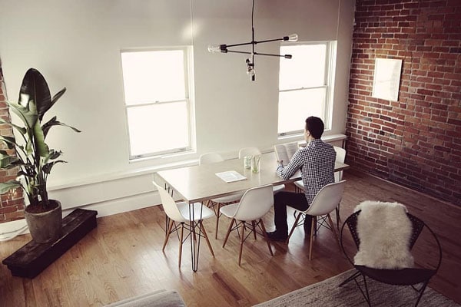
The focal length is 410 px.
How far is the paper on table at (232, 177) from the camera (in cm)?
415.6
